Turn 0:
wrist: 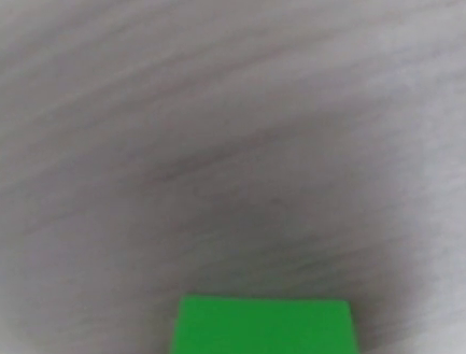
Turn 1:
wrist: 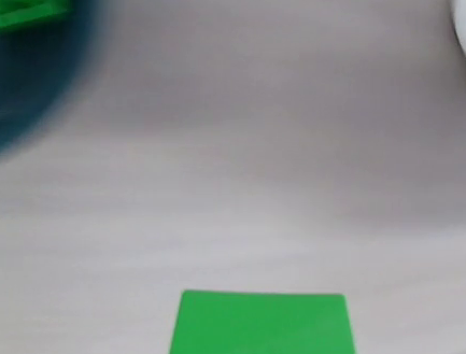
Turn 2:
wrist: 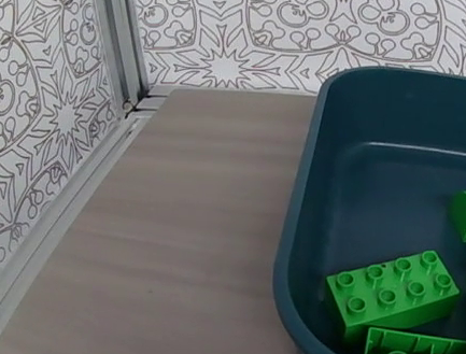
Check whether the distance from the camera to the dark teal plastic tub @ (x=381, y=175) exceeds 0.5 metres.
nope
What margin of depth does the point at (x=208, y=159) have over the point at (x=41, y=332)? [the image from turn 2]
~0.120 metres
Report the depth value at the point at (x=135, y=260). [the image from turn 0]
~0.079 metres
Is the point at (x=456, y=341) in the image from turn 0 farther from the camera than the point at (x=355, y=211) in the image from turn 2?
nope
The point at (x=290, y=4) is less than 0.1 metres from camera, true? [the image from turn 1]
nope
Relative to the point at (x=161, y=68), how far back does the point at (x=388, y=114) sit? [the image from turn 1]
~0.045 metres
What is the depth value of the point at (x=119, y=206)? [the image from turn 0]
~0.074 metres
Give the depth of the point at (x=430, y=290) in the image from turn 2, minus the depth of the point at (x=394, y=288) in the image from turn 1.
-0.059 metres
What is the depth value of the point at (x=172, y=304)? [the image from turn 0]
~0.083 metres
